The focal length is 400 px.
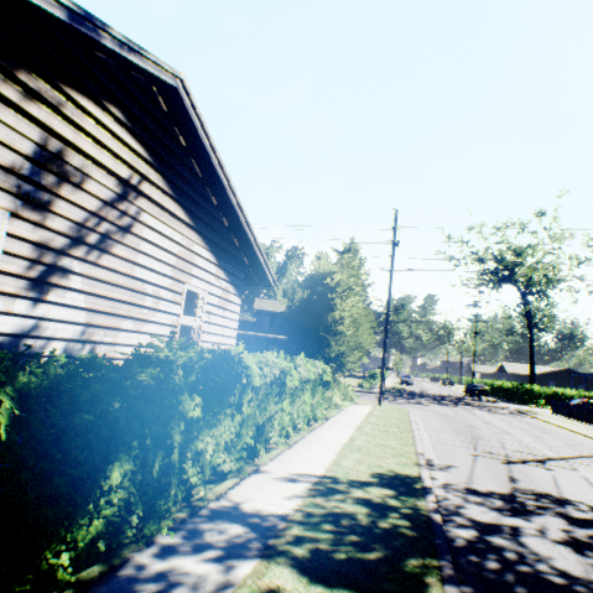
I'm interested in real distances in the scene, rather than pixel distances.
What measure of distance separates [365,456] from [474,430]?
35.9 feet

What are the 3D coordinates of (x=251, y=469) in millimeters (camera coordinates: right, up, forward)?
(-872, -3324, 7473)

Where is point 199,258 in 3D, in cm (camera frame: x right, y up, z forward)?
(-218, 85, 876)

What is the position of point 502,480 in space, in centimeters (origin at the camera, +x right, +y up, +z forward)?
(489, -443, 971)

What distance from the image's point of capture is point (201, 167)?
837cm

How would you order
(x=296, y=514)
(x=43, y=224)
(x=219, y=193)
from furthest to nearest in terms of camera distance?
(x=219, y=193) > (x=296, y=514) > (x=43, y=224)

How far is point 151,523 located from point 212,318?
5.69 meters

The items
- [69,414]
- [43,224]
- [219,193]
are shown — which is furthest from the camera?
[219,193]

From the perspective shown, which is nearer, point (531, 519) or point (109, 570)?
point (109, 570)

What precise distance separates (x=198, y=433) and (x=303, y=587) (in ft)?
7.94

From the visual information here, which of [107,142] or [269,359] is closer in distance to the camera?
[107,142]

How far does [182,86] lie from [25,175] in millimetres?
3286

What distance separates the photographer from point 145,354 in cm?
543

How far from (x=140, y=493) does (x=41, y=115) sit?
4.64 meters

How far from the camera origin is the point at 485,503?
780 centimetres

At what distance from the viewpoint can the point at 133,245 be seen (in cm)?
655

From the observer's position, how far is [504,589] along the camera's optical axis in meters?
4.63

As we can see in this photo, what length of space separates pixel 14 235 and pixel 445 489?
349 inches

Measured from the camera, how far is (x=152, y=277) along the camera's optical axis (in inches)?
281

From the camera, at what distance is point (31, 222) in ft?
15.4

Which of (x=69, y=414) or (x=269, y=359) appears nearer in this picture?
(x=69, y=414)

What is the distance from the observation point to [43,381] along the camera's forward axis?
122 inches

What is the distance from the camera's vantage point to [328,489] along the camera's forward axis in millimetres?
6946
